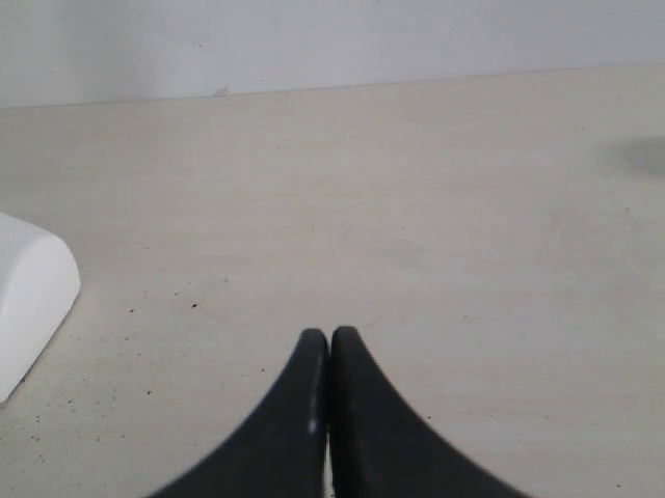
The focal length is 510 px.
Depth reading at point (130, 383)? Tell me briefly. Depth: 32.8cm.
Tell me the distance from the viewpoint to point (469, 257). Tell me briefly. It's about 38.6cm away.
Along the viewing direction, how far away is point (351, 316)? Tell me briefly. Close to 35.1cm.
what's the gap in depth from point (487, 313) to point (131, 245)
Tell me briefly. Approximately 10.2cm.
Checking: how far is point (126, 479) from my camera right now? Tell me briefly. Its depth is about 27.8cm.
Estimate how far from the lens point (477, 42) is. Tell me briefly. Roughly 60.6cm from the viewpoint.
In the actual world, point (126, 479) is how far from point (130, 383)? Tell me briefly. Straight line: 6.4cm.
